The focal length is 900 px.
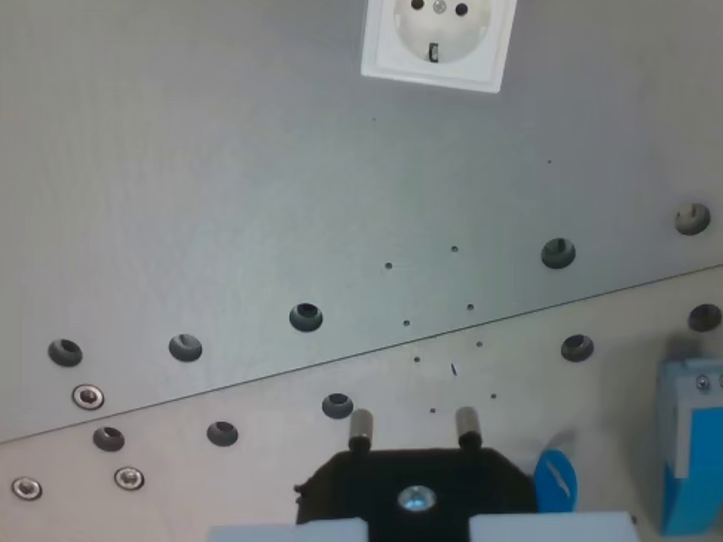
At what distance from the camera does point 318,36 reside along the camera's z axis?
432 millimetres

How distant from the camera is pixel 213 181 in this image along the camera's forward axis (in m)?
0.465

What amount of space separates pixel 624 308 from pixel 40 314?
1.038ft

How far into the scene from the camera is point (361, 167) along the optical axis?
459mm

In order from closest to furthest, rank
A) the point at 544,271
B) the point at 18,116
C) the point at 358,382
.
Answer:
the point at 18,116
the point at 544,271
the point at 358,382

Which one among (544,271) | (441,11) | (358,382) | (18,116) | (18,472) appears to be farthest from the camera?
(18,472)

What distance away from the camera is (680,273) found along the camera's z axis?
482 mm

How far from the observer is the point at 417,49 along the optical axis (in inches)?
15.36

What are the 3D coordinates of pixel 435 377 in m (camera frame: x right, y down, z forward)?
(0.043, 0.061, 0.513)

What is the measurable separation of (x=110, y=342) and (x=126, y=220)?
0.075 metres

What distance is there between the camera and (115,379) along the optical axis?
51.9 cm

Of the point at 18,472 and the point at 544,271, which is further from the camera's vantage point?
the point at 18,472

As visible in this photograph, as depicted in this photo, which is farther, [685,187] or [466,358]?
[466,358]

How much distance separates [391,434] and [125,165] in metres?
0.212

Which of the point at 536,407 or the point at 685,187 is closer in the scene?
the point at 685,187

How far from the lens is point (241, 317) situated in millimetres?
499

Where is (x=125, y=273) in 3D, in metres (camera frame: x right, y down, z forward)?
(-0.124, 0.002, 0.489)

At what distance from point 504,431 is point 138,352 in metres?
0.214

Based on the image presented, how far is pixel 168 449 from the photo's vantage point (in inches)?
21.24

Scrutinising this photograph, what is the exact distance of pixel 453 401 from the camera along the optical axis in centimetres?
52.0

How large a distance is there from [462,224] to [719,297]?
148mm

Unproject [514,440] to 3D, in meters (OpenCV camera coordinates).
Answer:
(0.091, 0.100, 0.531)

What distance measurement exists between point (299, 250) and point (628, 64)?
0.615 feet
